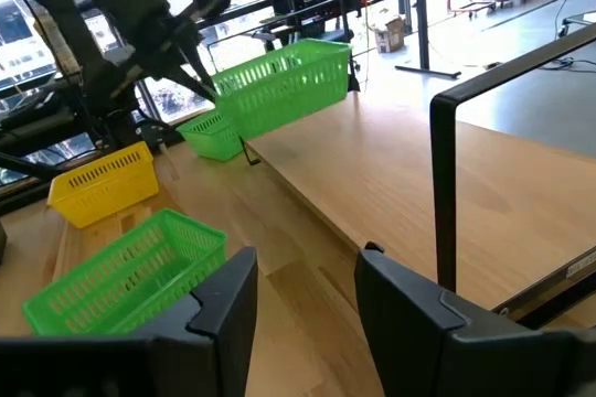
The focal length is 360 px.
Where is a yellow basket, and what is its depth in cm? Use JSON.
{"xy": [109, 183], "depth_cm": 50.7}
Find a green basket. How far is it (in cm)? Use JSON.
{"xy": [127, 285], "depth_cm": 35.3}
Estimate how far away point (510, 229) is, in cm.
24.2
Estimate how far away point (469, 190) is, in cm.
28.7
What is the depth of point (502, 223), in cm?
24.9
